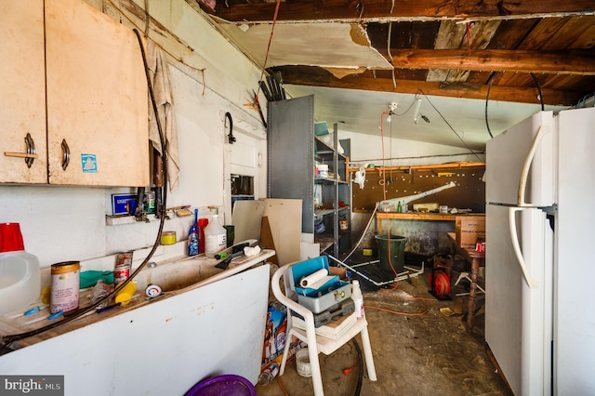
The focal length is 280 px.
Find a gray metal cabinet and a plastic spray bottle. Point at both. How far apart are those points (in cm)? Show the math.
Gray metal cabinet: pixel (303, 173), depth ≈ 258.1 cm
Plastic spray bottle: pixel (193, 237), depth ≈ 177.8 cm
Offset across the image ≈ 86.9 cm
Depth offset = 258.1 - 177.8 = 80.3 cm
Straight-line distance = √(offset across the image² + depth offset²) = √(86.9² + 80.3²) = 118.3 cm
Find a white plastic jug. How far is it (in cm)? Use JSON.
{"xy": [215, 237], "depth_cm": 179.2}
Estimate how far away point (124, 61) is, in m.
1.260
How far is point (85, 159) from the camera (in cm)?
112.9
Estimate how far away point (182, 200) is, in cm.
180.7
